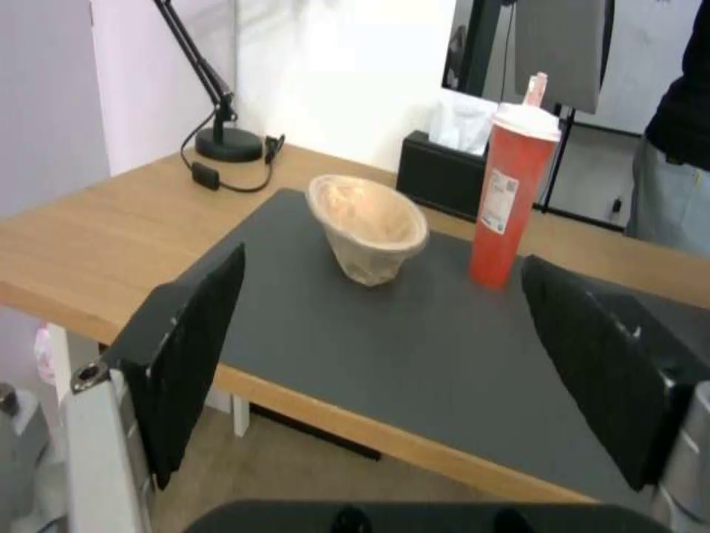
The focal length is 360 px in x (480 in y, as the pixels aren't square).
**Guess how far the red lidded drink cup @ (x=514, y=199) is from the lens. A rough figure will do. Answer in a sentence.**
Seen from the camera, the red lidded drink cup @ (x=514, y=199) lies at a depth of 47 cm.

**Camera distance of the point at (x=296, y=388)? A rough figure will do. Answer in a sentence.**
In camera coordinates, the point at (x=296, y=388) has a depth of 32 cm.

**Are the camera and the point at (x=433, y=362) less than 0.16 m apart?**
No

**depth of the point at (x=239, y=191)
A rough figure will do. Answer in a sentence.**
The camera is separated from the point at (x=239, y=191) by 64 cm.

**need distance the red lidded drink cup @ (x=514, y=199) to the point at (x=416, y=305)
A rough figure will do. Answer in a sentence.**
The distance of the red lidded drink cup @ (x=514, y=199) from the point at (x=416, y=305) is about 17 cm.

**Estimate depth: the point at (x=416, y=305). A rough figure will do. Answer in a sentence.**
From the lens, the point at (x=416, y=305) is about 45 cm away.

